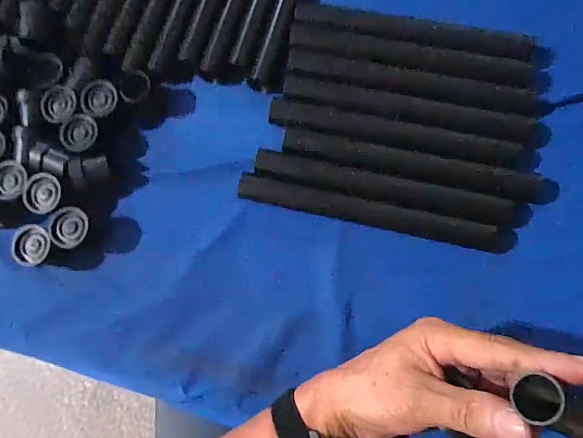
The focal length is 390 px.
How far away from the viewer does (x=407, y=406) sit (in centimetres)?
22.6

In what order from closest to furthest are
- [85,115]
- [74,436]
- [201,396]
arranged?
[201,396] → [85,115] → [74,436]

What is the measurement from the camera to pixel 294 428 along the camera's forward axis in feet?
0.878

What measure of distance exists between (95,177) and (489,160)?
1.152 ft

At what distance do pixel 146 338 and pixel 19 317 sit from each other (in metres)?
0.124

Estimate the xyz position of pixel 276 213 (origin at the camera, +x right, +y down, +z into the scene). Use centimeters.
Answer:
(-1.3, -0.4, 36.2)

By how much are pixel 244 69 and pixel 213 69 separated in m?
0.032

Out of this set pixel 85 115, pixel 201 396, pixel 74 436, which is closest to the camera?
pixel 201 396

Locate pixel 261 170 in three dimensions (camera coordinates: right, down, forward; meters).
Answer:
(-0.027, -0.043, 0.358)

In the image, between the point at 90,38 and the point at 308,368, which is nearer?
the point at 308,368

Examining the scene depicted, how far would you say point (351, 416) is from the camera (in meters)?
0.256

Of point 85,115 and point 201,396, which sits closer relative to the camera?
point 201,396

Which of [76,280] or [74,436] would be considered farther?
[74,436]

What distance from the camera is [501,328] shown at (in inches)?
12.87

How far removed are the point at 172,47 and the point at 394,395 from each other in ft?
1.191

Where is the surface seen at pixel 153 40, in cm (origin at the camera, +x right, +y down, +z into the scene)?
(-13.5, -17.4, 39.1)

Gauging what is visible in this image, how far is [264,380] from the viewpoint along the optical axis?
1.090 ft

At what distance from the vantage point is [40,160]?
1.189 ft

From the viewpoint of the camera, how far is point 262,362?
336 mm

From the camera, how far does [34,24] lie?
0.391 metres

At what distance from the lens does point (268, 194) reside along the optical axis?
0.361 metres

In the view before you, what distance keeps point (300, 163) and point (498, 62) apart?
0.617 ft

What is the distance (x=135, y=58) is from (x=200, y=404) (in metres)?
0.329
